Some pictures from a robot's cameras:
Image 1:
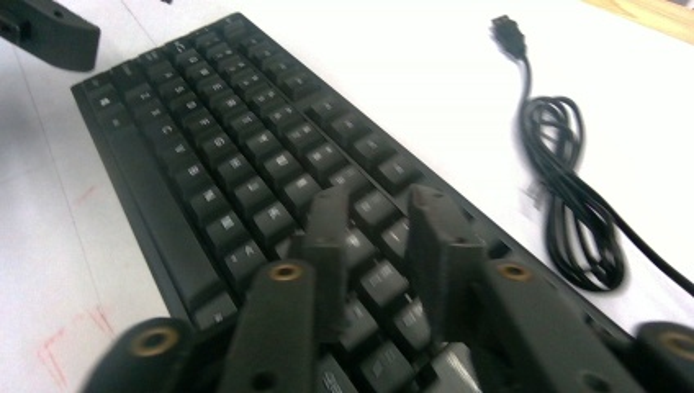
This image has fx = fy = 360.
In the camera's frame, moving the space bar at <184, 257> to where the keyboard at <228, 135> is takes 0.4 cm right, 6.0 cm up and 4.5 cm forward.
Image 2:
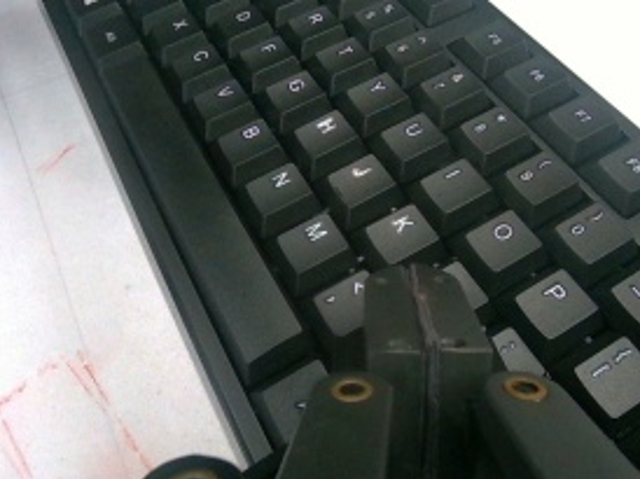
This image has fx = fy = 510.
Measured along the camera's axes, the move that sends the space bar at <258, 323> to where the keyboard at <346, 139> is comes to 1.9 cm right, 4.7 cm up and 2.1 cm forward.
